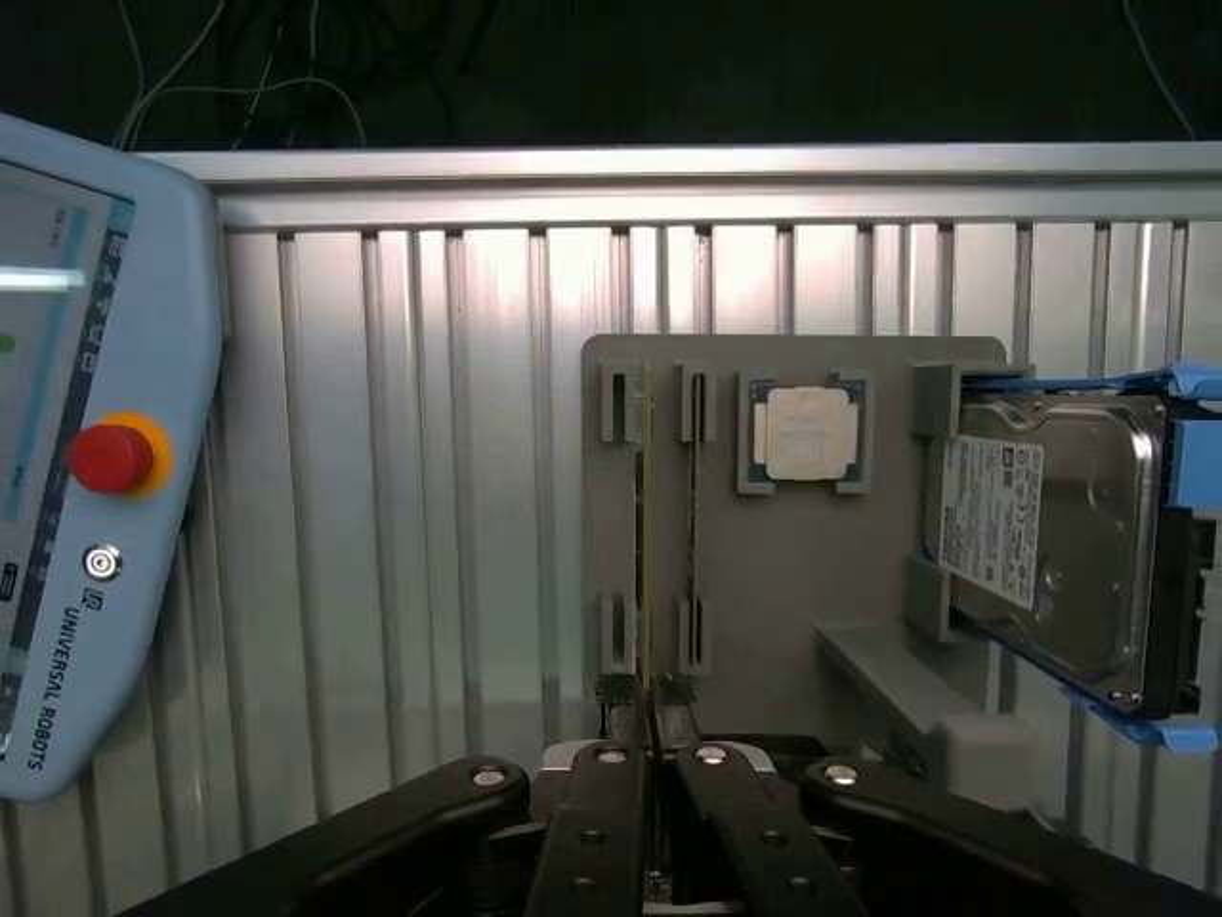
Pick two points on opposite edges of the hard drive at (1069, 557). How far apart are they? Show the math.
Physical size ≈ 10.2 cm
Endpoints: (1069, 392), (1069, 684)
Size in pixels = 684 − 392 = 292 px
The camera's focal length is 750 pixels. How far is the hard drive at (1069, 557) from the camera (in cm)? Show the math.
Distance = focal length × physical size ÷ size in pixels = 750 × 10.2 ÷ 292 = 26.2 cm
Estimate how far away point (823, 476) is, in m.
0.355
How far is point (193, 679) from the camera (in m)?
0.375
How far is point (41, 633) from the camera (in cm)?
33.3
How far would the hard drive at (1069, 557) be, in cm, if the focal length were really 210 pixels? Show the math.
Distance = focal length × physical size ÷ size in pixels = 210 × 10.2 ÷ 292 = 7.3 cm
